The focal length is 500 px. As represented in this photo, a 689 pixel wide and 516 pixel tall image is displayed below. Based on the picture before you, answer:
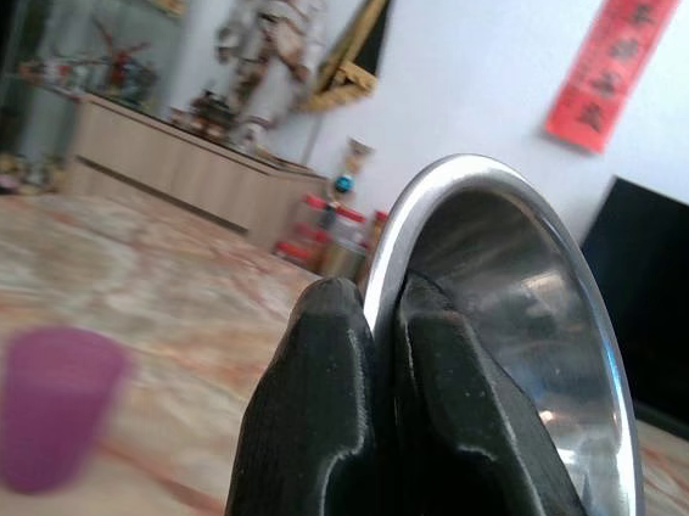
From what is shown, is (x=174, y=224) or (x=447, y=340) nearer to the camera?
(x=447, y=340)

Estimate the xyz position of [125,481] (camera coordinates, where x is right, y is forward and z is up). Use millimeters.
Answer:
(-137, 303, -140)

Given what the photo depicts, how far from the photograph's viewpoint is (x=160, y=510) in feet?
0.96

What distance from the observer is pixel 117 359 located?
278mm

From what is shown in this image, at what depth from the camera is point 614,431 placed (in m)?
0.16

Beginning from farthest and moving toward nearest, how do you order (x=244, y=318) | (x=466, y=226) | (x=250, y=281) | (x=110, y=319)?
(x=250, y=281)
(x=244, y=318)
(x=110, y=319)
(x=466, y=226)

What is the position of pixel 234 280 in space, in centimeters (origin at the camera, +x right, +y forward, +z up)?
(-18.1, 81.1, -3.8)

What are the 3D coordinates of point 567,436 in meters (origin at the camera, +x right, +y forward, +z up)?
(0.075, 0.168, -0.060)

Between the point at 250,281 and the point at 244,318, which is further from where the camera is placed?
the point at 250,281

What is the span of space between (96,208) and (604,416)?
86.9 centimetres

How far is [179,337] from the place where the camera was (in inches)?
20.71

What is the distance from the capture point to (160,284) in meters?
0.65

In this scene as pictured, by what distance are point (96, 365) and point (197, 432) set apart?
0.464ft

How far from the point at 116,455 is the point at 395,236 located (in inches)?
12.14

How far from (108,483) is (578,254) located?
0.29 m

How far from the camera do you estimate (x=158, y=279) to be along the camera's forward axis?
0.67 meters

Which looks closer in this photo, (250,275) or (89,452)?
(89,452)

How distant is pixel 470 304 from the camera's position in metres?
0.17

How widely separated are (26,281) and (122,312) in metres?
0.10

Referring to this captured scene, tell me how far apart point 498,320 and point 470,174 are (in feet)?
0.23

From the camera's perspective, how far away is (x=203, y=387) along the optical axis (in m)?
0.45

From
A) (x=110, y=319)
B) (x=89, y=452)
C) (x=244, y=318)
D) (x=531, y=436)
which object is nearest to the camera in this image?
(x=531, y=436)

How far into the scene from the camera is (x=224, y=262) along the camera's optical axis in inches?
34.79
